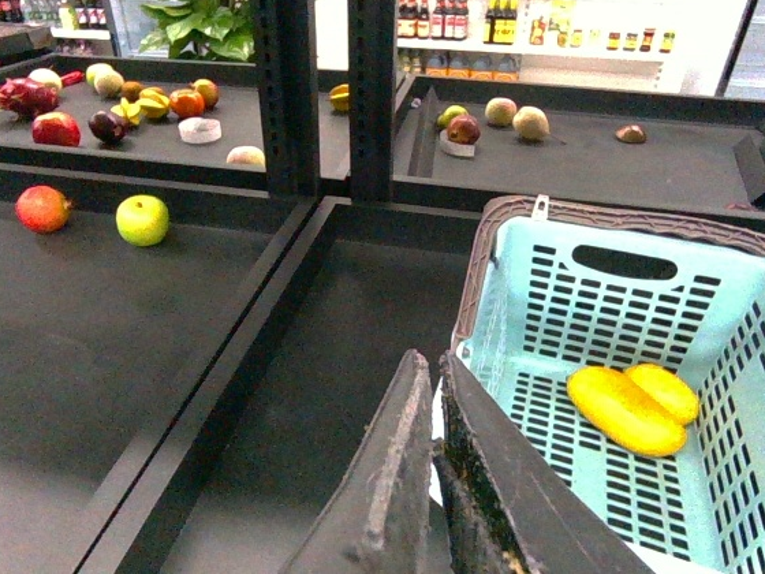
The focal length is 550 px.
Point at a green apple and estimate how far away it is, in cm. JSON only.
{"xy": [142, 220], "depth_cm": 88.7}
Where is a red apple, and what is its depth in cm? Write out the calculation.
Position in the image: (43, 208)
Edge pixels: (32, 229), (53, 188)
Apparent size = sqrt((53 - 32)^2 + (229 - 188)^2) = 46 px
Physical size: about 8.0 cm
Distance = focal length * physical size / apparent size = 550 * 8.0 / 46 = 95.7 cm
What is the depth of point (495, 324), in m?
0.55
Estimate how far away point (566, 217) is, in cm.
44.9
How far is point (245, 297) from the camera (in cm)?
70.7
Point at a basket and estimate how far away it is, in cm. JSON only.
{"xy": [762, 294], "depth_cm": 53.1}
